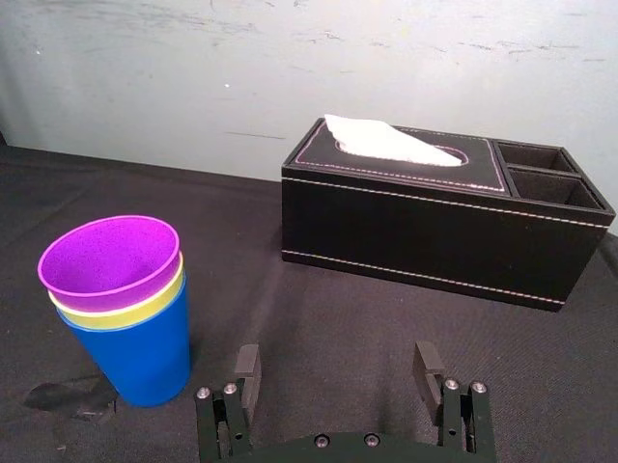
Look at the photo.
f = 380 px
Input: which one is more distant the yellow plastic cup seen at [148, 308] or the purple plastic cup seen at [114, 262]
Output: The purple plastic cup.
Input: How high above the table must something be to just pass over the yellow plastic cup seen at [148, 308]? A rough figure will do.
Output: ~9 centimetres.
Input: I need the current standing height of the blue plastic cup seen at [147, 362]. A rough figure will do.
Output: ~8 centimetres.
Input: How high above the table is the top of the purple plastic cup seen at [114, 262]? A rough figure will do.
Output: ~11 centimetres.
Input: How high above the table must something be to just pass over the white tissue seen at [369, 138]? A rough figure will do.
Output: ~11 centimetres.
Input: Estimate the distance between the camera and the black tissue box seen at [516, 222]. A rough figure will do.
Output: ~27 centimetres.
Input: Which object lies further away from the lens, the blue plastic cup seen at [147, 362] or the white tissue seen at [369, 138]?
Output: The white tissue.
